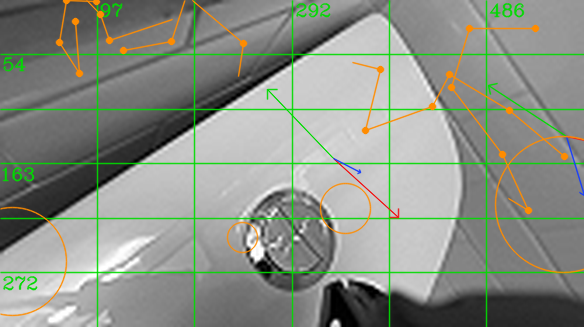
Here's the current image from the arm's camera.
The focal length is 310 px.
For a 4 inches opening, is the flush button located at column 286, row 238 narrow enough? yes
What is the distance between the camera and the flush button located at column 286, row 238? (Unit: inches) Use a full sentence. Seen from the camera, the flush button located at column 286, row 238 lies at a depth of 7.8 inches.
